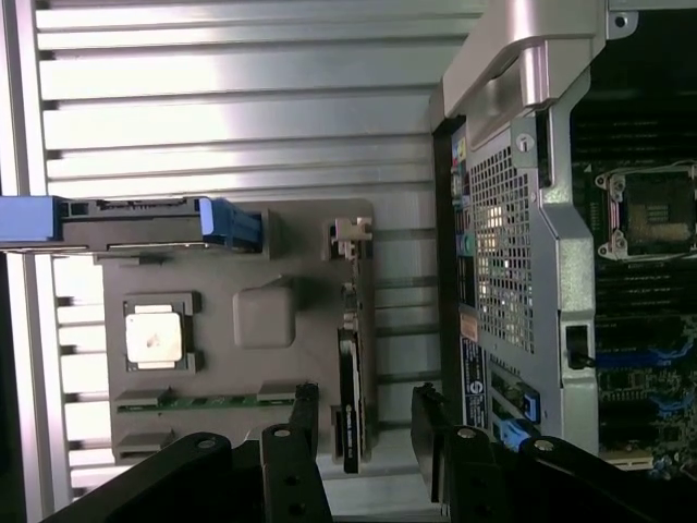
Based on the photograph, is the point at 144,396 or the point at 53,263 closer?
the point at 144,396

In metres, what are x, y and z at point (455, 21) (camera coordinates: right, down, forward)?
(0.089, -0.201, 0.349)

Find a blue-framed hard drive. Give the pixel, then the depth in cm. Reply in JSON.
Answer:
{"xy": [131, 217], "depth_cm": 19.6}

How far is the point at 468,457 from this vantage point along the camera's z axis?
9.2 centimetres

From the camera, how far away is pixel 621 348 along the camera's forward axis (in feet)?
1.129

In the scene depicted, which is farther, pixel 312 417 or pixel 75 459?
pixel 75 459

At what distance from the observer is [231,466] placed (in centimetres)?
9.6

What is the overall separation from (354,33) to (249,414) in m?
0.323

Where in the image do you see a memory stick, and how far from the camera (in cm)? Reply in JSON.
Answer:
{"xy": [207, 400], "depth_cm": 33.8}

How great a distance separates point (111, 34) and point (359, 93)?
20.8 cm

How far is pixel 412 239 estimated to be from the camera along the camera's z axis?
358 mm

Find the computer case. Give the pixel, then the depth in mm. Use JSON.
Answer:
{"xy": [508, 252], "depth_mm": 243}

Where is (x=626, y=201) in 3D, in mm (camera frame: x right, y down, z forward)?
(224, -52, 340)

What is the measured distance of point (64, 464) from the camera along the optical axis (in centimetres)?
35.3

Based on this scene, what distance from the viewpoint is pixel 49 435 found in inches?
13.91

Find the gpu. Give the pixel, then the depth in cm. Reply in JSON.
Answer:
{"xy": [346, 371], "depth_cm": 27.6}

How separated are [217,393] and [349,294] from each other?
0.152 m

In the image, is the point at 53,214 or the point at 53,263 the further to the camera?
the point at 53,263

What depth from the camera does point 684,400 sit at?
34.8 centimetres

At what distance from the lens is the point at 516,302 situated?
23.5 cm

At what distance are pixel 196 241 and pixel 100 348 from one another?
219mm

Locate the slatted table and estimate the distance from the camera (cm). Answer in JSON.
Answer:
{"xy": [217, 110], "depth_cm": 34.9}

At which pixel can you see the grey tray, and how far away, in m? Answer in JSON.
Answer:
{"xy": [305, 256], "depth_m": 0.351}
